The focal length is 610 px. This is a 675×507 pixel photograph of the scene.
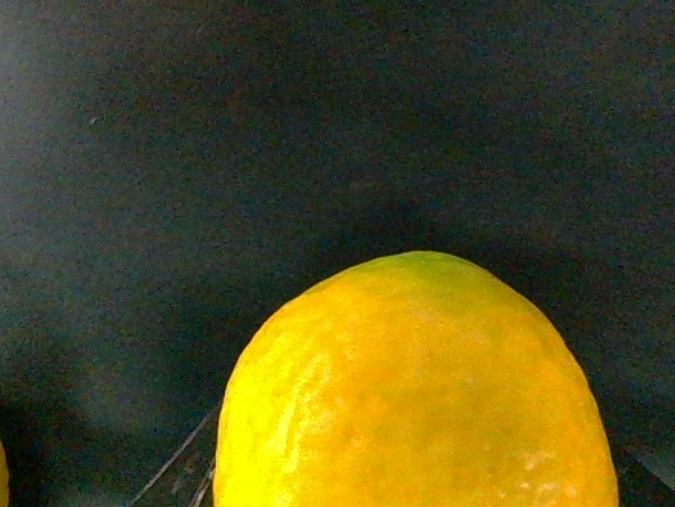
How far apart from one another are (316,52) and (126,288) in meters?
0.068

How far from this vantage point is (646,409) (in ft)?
0.391

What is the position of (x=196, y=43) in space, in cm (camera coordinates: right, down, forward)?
(-3.3, -4.8, 14.3)

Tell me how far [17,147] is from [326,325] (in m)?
0.105

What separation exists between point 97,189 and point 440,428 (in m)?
0.103

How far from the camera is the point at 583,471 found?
65 millimetres

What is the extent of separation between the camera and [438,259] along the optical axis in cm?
8.1

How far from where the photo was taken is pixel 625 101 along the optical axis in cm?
13.5

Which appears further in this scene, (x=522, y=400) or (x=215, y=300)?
(x=215, y=300)

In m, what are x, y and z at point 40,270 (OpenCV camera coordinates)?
(-0.066, 0.004, 0.134)

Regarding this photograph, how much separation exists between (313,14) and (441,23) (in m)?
0.030

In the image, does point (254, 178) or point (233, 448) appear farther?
point (254, 178)

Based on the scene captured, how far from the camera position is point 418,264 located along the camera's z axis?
0.257 ft

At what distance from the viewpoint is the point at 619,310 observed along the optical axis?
0.407 feet

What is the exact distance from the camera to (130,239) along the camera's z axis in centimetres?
13.3

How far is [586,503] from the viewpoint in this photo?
63 mm

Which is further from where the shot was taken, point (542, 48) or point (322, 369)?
point (542, 48)

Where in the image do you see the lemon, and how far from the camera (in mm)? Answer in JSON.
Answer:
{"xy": [417, 397], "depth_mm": 64}
